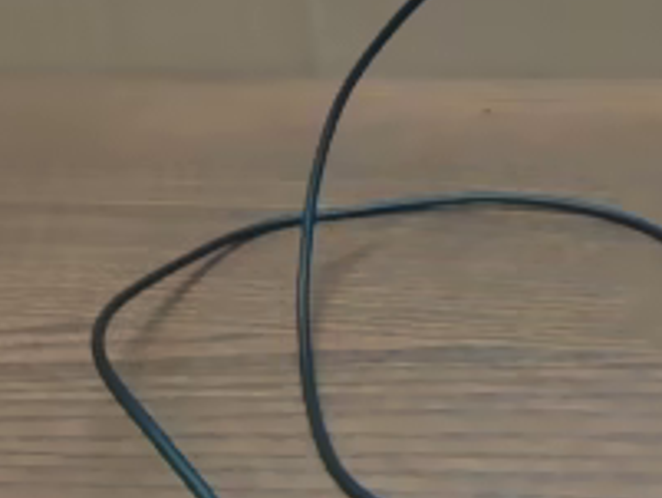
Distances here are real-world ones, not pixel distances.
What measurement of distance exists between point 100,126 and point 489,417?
329 mm

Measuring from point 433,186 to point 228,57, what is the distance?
20.0 centimetres

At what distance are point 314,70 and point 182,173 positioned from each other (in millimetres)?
134

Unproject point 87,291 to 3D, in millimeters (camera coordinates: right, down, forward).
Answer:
(-104, 17, 475)

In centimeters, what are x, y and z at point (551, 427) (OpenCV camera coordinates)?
(7.7, 6.0, 37.3)

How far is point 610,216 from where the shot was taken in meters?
0.48

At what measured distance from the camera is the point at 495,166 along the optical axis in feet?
1.75

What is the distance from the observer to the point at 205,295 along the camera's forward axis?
0.46 meters

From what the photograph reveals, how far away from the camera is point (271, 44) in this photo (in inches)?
25.63

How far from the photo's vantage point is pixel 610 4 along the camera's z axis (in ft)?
1.94

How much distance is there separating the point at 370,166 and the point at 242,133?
85 millimetres

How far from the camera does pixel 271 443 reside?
1.251 ft

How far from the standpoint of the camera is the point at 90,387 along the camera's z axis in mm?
419

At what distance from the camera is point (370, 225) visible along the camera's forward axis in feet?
1.63

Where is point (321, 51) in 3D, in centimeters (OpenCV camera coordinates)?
(-0.5, -12.1, 64.6)

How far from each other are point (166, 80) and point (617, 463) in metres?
0.41

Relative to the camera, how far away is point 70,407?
41.1 cm
